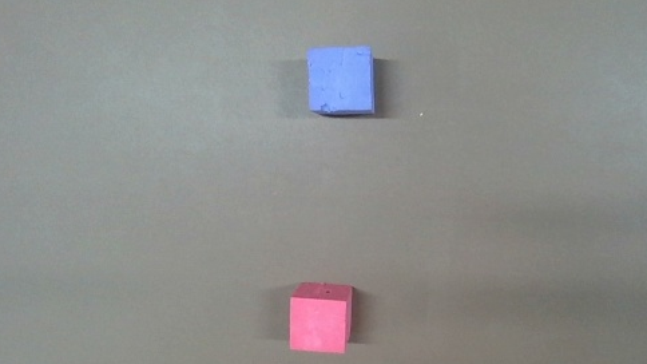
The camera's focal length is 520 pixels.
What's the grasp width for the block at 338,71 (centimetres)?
About 6.2 cm.
